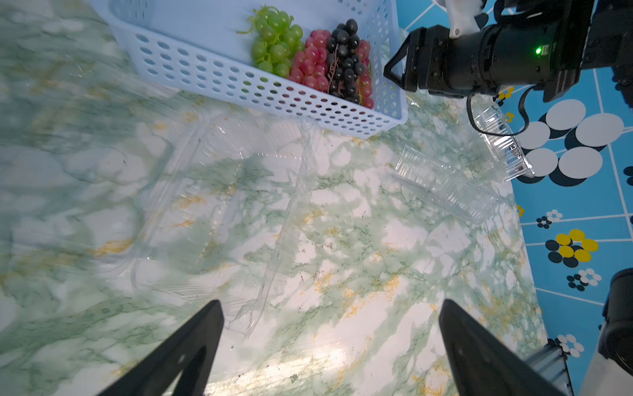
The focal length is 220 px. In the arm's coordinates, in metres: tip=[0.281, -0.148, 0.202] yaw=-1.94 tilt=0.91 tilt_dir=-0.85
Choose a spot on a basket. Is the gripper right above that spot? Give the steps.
Basket: at (185, 47)
Going straight down, the gripper lands at: (240, 280)
Error right in the picture ≈ -0.084 m
Error up in the picture ≈ 0.192 m
Picture right, in the arm's axes = (cos(yaw), sin(yaw)) = (cos(-1.94), sin(-1.94)) = (-0.361, -0.933)
Picture up, in the arm's axes = (-sin(yaw), cos(yaw)) = (0.933, -0.361)
Move = error right · picture right + error up · picture up = -0.084 · (-0.361, -0.933) + 0.192 · (0.933, -0.361) = (0.209, 0.009) m
Target = tip + move = (0.281, -0.148) + (0.209, 0.009) = (0.490, -0.139) m
Distance to move = √(0.209² + 0.009²) = 0.209 m
Lined up (within 0.02 m)? 0.209 ≥ 0.02, so no
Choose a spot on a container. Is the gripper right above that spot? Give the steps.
Container: at (209, 242)
Going straight down, the gripper lands at: (240, 280)
Error right in the picture ≈ -0.037 m
Error up in the picture ≈ 0.038 m
Picture right, in the arm's axes = (cos(yaw), sin(yaw)) = (cos(-1.94), sin(-1.94)) = (-0.361, -0.933)
Picture up, in the arm's axes = (-sin(yaw), cos(yaw)) = (0.933, -0.361)
Move = error right · picture right + error up · picture up = -0.037 · (-0.361, -0.933) + 0.038 · (0.933, -0.361) = (0.049, 0.021) m
Target = tip + move = (0.281, -0.148) + (0.049, 0.021) = (0.330, -0.127) m
Distance to move = √(0.049² + 0.021²) = 0.053 m
Lined up (within 0.02 m)? 0.053 ≥ 0.02, so no
